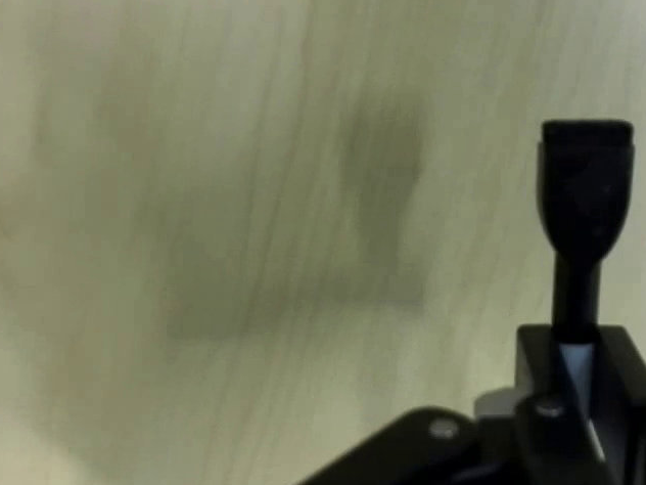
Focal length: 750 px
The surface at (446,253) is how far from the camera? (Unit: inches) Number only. 8.9
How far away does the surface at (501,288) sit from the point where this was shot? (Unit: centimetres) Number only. 22.7
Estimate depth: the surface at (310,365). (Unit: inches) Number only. 9.6
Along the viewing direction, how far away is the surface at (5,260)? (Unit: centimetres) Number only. 24.9
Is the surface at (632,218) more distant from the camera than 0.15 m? yes
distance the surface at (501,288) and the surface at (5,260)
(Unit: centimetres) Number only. 15.3
